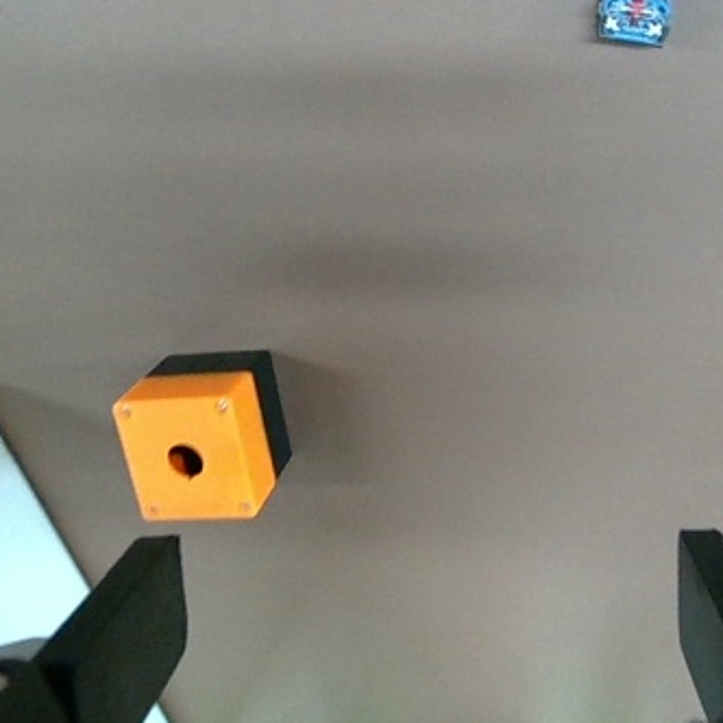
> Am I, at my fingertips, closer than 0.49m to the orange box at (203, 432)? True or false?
true
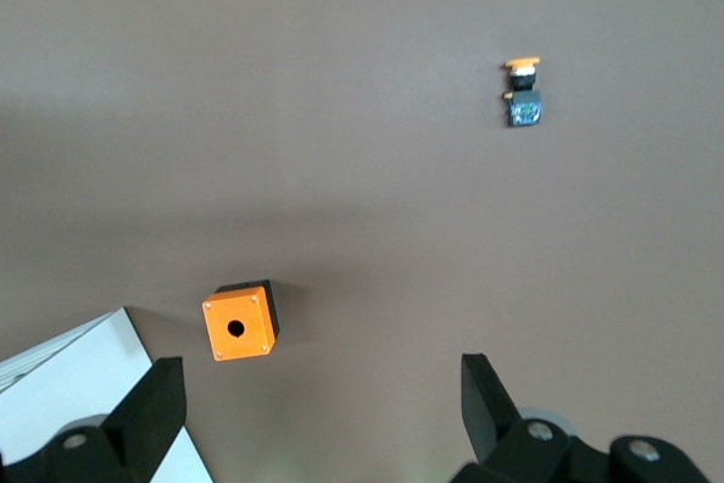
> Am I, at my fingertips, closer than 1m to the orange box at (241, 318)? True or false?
true
